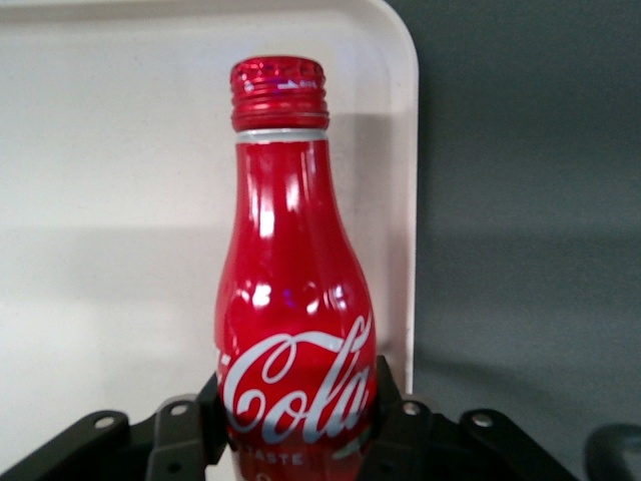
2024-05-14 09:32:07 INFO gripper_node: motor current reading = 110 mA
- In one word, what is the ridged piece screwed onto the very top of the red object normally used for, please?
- Sealing
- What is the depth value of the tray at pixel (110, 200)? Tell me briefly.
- 172mm, roughly.
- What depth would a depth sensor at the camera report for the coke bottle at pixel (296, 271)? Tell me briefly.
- Approximately 100mm.
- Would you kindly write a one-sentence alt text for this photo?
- A red cola bottle stands between black gripper fingers, with a white tray and a dark grey surface behind it.
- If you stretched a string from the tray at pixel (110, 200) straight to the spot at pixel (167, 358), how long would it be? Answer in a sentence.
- I'd say 76mm.
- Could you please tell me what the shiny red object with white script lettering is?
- A cola bottle
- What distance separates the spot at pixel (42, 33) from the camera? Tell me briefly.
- Close to 169mm.
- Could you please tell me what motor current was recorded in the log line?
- 110 mA
